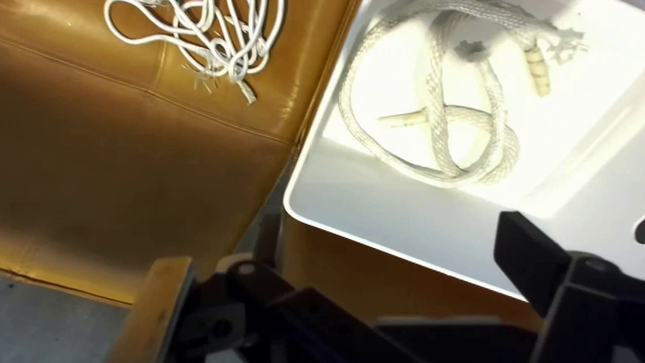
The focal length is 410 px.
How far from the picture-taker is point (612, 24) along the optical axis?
16.61 inches

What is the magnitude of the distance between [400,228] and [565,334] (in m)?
0.40

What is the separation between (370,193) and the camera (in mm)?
507

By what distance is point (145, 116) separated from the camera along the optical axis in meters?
0.53

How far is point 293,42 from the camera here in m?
0.49

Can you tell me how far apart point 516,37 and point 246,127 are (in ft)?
1.09

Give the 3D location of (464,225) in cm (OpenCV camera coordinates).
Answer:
(18.1, 5.6, 52.3)

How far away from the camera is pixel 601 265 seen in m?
0.12

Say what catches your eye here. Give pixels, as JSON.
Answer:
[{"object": "tangled white cord", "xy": [238, 67]}, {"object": "thicker rope", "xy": [436, 92]}]

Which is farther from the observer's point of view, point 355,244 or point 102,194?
point 355,244

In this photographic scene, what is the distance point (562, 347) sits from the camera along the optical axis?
0.08 m

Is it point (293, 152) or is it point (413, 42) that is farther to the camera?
point (293, 152)

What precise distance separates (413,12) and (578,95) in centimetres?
21.1

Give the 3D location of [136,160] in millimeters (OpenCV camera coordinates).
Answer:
(-220, -25, 485)

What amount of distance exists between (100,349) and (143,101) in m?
0.31

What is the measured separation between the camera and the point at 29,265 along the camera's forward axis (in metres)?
0.39

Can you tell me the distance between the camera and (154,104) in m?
0.54

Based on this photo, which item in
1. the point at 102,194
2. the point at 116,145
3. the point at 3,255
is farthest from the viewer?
the point at 116,145
